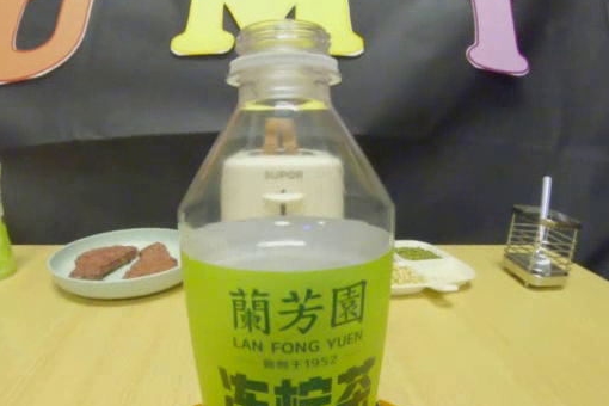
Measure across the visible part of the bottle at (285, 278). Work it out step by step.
True size ≈ 5.4 cm
Edge pixels: (185, 278), (389, 278)
Size in pixels = 389 − 185 = 204 px
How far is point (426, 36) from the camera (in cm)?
54.9
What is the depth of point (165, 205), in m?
0.61
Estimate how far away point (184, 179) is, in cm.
59.7
